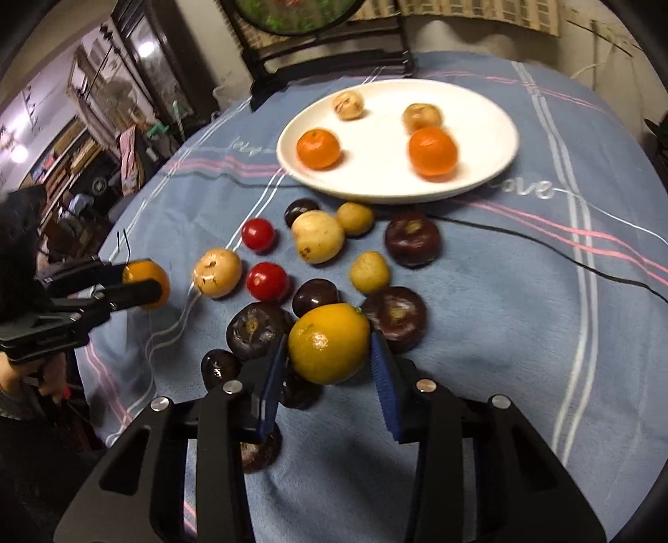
pixel of the yellow fruit:
<329, 343>
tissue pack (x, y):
not in frame
